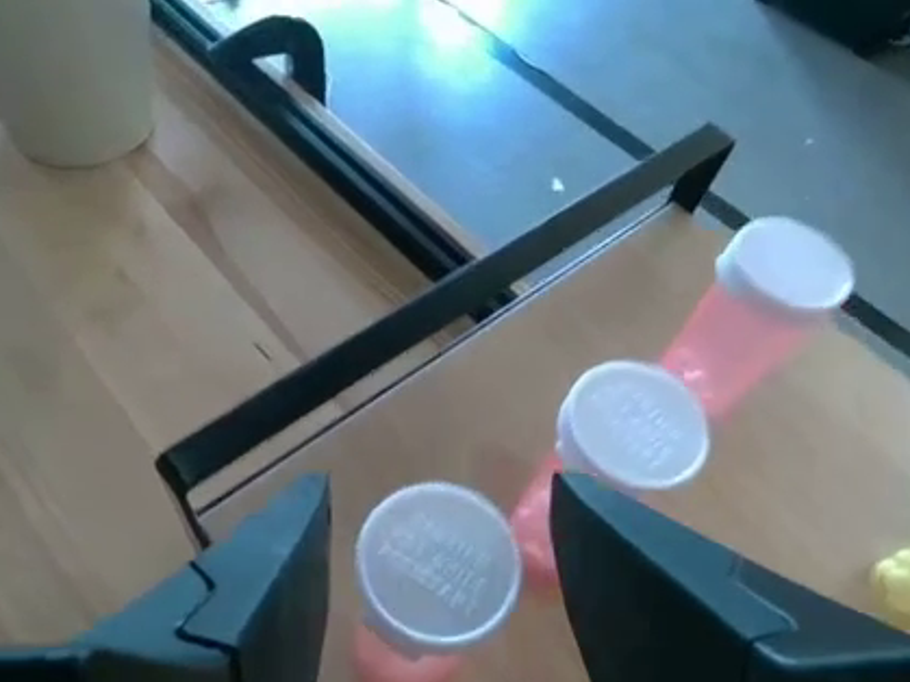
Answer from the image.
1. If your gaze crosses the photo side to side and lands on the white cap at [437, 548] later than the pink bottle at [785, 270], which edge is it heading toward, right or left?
Left.
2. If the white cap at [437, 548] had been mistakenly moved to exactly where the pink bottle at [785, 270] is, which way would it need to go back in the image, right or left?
Left.
